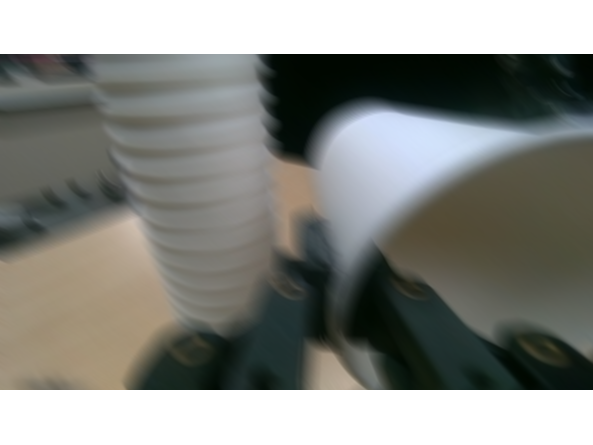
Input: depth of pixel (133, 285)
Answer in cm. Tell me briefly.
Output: Pixel (133, 285) sits about 33.0 centimeters away.
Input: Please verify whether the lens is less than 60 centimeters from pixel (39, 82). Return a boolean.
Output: False
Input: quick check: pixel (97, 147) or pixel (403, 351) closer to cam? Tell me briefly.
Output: Pixel (403, 351) is closest.
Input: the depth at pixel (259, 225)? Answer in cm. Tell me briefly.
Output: The depth is 18.4 centimeters.
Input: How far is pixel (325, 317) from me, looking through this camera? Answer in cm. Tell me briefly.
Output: Roughly 8.2 centimeters from the viewpoint.
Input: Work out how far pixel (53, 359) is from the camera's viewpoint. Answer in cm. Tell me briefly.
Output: About 25.1 centimeters from the camera.
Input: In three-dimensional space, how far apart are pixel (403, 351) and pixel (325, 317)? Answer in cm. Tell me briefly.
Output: Looks like 2.4 centimeters.
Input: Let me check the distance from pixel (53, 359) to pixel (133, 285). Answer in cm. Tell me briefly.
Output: Approximately 9.4 centimeters.
